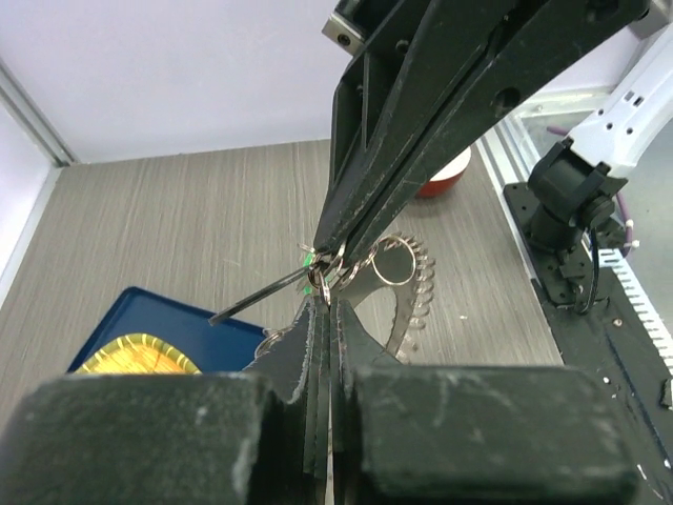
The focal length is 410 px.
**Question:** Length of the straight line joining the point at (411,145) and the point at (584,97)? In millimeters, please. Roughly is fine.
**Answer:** 743

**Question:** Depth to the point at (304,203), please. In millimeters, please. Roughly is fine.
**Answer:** 622

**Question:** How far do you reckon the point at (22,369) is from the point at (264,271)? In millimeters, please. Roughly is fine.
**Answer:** 315

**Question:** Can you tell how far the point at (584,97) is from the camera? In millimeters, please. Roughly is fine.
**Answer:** 711

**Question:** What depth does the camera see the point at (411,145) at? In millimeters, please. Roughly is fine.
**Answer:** 136

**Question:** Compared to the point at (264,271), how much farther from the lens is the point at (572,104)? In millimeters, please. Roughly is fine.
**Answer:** 151

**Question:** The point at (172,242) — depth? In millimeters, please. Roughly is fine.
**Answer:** 595

